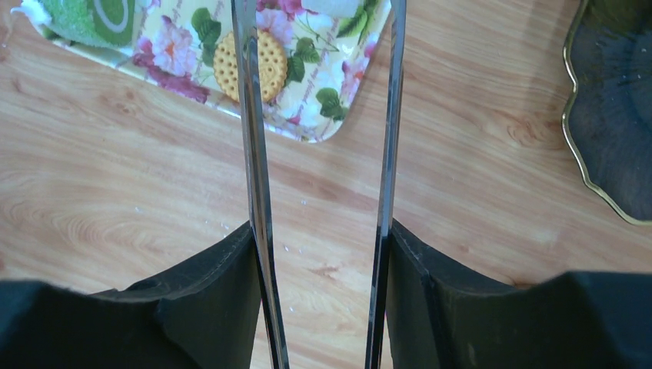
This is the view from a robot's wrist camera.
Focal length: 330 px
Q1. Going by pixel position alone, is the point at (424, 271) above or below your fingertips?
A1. below

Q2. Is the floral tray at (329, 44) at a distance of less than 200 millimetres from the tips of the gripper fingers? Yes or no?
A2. yes

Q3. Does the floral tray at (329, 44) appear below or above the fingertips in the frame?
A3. above

